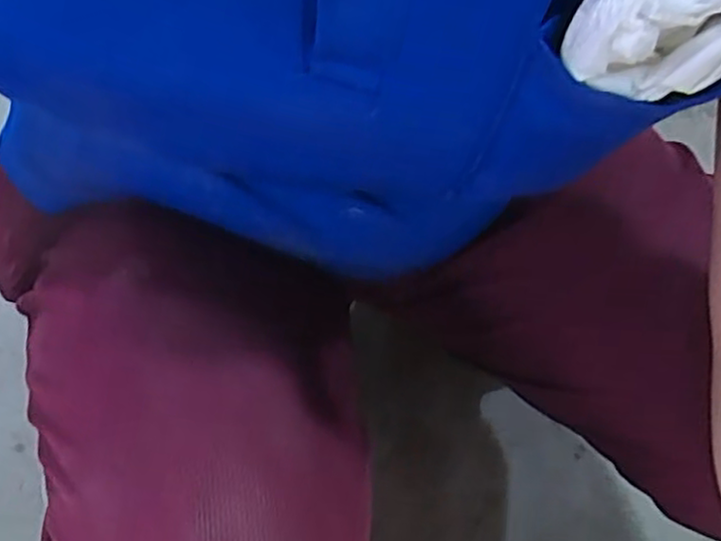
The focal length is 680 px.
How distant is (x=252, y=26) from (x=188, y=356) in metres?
0.151

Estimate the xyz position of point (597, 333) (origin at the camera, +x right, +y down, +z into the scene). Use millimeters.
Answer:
(135, 37, 393)

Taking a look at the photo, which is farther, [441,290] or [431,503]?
[431,503]

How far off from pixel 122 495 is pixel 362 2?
0.203 metres

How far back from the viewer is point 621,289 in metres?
0.385

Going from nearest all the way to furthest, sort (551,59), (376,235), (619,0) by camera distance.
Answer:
(619,0) → (551,59) → (376,235)

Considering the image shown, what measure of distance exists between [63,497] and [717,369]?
301 millimetres

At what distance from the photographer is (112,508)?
263mm

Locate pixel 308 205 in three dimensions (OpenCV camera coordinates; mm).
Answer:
(-28, -34, 365)

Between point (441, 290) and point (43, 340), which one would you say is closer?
point (43, 340)

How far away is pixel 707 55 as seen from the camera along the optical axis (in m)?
0.190

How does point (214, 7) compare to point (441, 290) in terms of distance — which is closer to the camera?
point (214, 7)

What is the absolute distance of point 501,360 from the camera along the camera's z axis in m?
0.437

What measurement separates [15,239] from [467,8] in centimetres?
31.0

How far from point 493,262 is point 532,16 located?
227mm

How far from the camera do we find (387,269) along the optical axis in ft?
1.381

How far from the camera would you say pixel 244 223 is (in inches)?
15.37

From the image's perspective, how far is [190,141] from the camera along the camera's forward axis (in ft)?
0.932

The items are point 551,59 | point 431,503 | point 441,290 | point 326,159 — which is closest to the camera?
point 551,59

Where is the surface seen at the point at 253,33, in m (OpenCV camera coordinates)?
(-0.034, -0.073, 0.216)

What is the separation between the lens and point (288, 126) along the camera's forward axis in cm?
25.4

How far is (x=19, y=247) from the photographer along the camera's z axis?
0.393 meters

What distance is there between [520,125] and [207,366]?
0.548 ft
